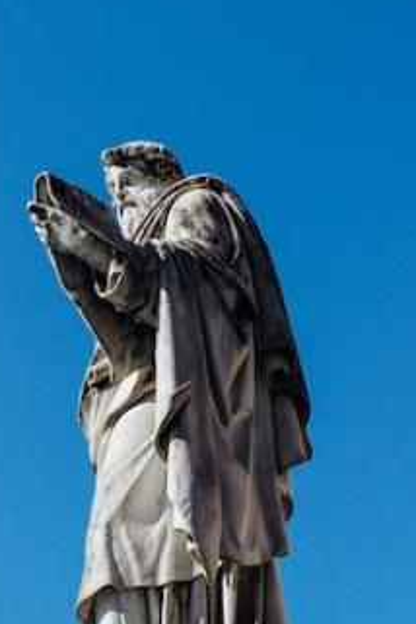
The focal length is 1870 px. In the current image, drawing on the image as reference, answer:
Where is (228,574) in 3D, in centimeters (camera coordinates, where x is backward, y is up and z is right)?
(-1145, -161, 12)

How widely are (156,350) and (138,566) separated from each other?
58.2 inches

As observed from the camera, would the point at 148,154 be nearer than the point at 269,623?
No

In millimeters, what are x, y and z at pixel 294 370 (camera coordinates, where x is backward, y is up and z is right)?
(-12402, -387, 573)

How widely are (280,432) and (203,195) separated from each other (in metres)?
1.81

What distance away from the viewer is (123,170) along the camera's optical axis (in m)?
13.6

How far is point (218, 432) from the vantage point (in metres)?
11.9

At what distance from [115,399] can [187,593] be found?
5.08 feet

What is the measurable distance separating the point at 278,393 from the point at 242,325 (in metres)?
0.52

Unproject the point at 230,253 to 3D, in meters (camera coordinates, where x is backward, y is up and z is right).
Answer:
(-12.68, 0.40, 0.15)

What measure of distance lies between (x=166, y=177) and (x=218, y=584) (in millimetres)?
3404

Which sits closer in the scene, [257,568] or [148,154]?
[257,568]

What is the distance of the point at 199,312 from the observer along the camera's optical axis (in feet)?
40.0

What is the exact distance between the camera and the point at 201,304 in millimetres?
12240

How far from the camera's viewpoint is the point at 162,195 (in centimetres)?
1329

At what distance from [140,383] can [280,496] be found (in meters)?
1.17

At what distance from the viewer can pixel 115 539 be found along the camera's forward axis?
455 inches

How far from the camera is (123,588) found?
11412 millimetres

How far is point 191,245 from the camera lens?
12527 millimetres

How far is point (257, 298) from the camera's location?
12613 millimetres
